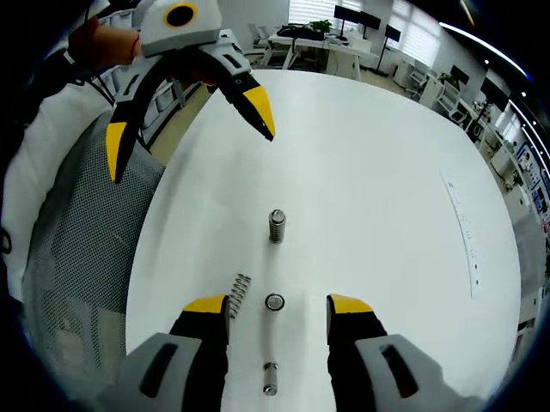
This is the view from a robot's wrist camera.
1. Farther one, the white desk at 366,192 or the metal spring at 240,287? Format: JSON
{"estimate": "white desk"}
